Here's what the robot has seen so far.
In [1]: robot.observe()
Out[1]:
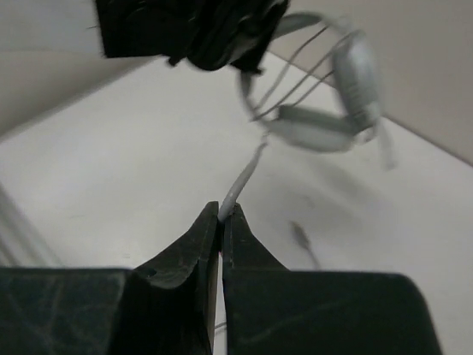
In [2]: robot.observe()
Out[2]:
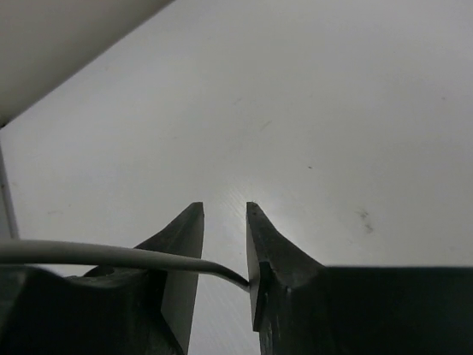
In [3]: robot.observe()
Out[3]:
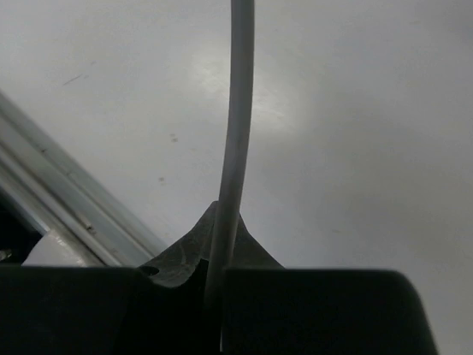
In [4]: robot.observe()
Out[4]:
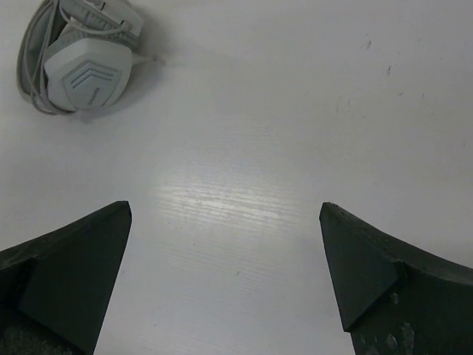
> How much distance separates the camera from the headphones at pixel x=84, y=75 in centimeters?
37.7
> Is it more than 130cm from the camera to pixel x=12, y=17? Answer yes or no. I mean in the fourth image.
no
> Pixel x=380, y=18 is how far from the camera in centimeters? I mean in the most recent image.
35.5
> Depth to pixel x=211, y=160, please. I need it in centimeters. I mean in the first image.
66.9
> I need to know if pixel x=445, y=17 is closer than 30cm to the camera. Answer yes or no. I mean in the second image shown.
no
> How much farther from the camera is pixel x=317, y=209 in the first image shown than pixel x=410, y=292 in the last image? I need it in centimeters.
54.7
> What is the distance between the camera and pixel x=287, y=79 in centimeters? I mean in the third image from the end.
46.2
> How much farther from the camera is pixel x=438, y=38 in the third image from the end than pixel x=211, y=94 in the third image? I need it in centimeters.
11.3
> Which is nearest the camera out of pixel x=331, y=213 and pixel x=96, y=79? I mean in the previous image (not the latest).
pixel x=331, y=213
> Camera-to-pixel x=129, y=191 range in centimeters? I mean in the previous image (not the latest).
32.2
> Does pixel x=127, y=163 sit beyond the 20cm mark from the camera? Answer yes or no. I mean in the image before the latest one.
yes
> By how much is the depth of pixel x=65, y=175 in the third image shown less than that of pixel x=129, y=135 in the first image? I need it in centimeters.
35.0
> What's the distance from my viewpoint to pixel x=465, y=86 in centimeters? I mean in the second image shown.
37.6
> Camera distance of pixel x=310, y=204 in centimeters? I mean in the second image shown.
37.3
